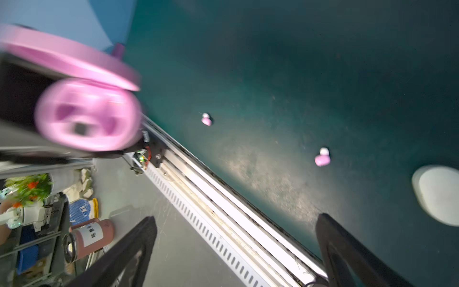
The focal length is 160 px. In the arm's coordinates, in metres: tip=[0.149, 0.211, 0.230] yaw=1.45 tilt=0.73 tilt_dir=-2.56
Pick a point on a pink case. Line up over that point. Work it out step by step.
Pink case: at (87, 114)
Going straight down, the gripper lands at: (293, 173)
Gap right in the picture ≈ -0.069 m
Gap up in the picture ≈ 0.060 m
Picture right, in the arm's axes = (cos(yaw), sin(yaw)) = (cos(1.45), sin(1.45)) = (0.121, 0.993)
Picture up, in the arm's axes = (-sin(yaw), cos(yaw)) = (-0.993, 0.121)
Move = gap right * picture right + gap up * picture up = -0.069 * (0.121, 0.993) + 0.060 * (-0.993, 0.121) = (-0.068, -0.061) m
New position = tip + move = (0.149, 0.211) + (-0.068, -0.061) = (0.081, 0.150) m
Distance to move = sqrt((-0.068)^2 + (-0.061)^2) = 0.091 m
Lined up already (within 0.02 m)? 0.091 >= 0.02, so no
